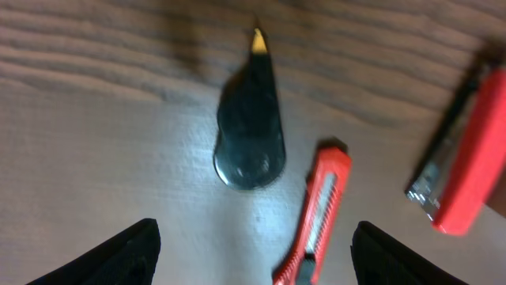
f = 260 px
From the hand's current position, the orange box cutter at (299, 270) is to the right.
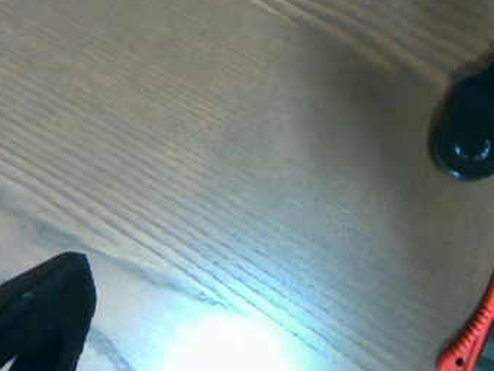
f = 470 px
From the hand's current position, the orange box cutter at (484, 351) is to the right.
